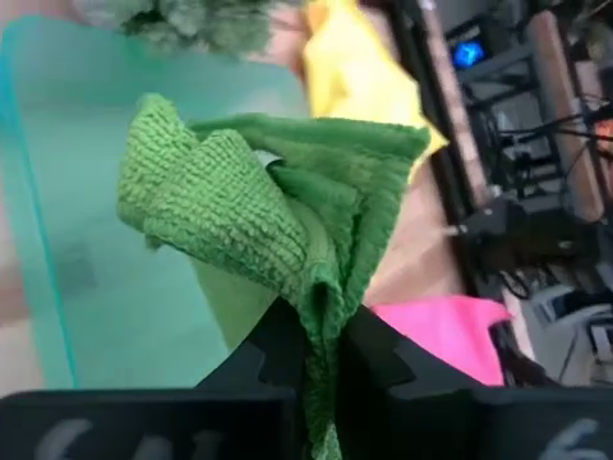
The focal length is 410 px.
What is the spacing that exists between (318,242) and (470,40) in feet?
7.700

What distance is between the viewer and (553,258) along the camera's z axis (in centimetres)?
51.7

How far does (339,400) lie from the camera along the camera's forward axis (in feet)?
0.271

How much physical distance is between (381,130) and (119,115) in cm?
20.8

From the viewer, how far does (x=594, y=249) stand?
0.493 metres

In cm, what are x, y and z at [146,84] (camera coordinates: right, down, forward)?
(-10.6, -9.6, 26.5)

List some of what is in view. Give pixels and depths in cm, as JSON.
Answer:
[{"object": "folded lime green microfiber towel", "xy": [268, 211], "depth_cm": 9.5}]

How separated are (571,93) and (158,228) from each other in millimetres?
1691

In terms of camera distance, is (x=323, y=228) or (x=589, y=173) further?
(x=589, y=173)

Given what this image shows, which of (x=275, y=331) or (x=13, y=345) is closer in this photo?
(x=275, y=331)

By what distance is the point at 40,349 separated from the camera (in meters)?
0.195

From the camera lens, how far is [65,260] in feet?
0.695

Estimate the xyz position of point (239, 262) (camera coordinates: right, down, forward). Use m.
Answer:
(-0.016, 0.008, 0.095)

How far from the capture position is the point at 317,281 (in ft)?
0.283

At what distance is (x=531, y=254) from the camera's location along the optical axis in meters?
0.535

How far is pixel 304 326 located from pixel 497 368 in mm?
580

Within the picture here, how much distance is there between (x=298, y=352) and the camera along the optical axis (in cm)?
7.0

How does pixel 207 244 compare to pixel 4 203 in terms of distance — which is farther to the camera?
pixel 4 203
